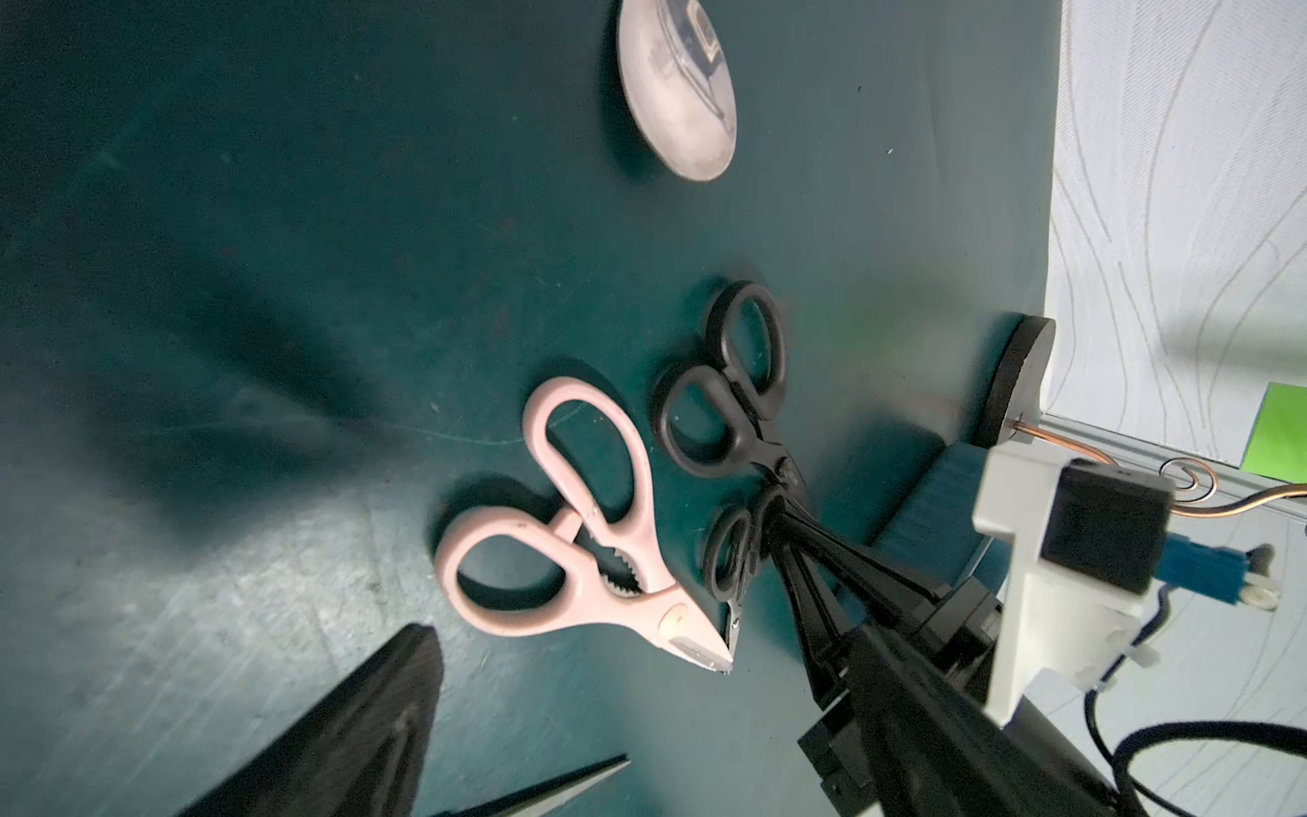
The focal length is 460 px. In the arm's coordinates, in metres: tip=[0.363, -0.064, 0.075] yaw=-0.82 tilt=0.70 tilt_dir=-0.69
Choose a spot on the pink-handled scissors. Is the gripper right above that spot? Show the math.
Pink-handled scissors: at (660, 614)
Going straight down, the gripper lands at: (527, 522)
Gap right in the picture ≈ 0.054 m
Gap up in the picture ≈ -0.071 m
Picture right, in the arm's axes = (cos(yaw), sin(yaw)) = (cos(-0.82), sin(-0.82)) = (0.682, -0.731)
Picture up, in the arm's axes = (-sin(yaw), cos(yaw)) = (0.731, 0.682)
Move = gap right × picture right + gap up × picture up = 0.054 × (0.682, -0.731) + (-0.071) × (0.731, 0.682) = (-0.015, -0.088) m
Goal = tip + move = (0.363, -0.064) + (-0.015, -0.088) = (0.348, -0.152) m
Distance to move = √((-0.015)² + (-0.088)²) = 0.089 m
Lined up (within 0.02 m)? 0.089 ≥ 0.02, so no
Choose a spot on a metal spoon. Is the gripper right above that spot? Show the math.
Metal spoon: at (678, 89)
Going straight down, the gripper lands at: (527, 522)
Gap right in the picture ≈ 0.051 m
Gap up in the picture ≈ 0.107 m
Picture right, in the arm's axes = (cos(yaw), sin(yaw)) = (cos(-0.82), sin(-0.82)) = (0.682, -0.731)
Picture up, in the arm's axes = (-sin(yaw), cos(yaw)) = (0.731, 0.682)
Move = gap right × picture right + gap up × picture up = 0.051 × (0.682, -0.731) + 0.107 × (0.731, 0.682) = (0.113, 0.036) m
Goal = tip + move = (0.363, -0.064) + (0.113, 0.036) = (0.476, -0.028) m
Distance to move = √(0.113² + 0.036²) = 0.119 m
Lined up (within 0.02 m)? 0.119 ≥ 0.02, so no
